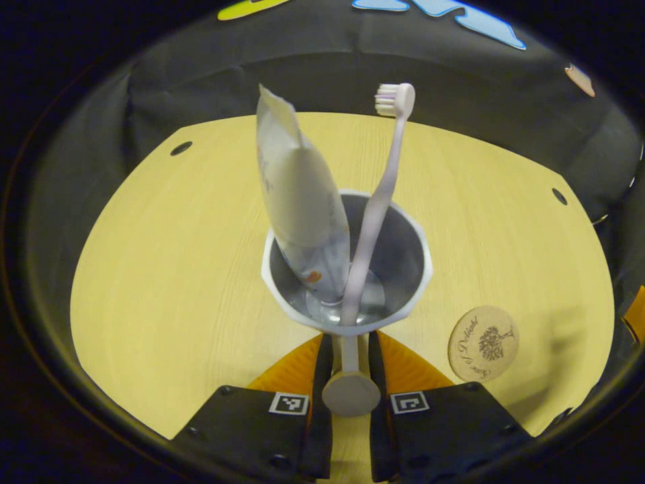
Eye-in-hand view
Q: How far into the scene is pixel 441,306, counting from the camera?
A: 184 mm
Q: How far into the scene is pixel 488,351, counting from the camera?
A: 147 mm
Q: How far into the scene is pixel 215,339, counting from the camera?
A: 176 mm
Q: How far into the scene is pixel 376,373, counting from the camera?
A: 88 mm
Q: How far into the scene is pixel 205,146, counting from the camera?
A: 369 mm
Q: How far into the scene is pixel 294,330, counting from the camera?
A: 183 mm
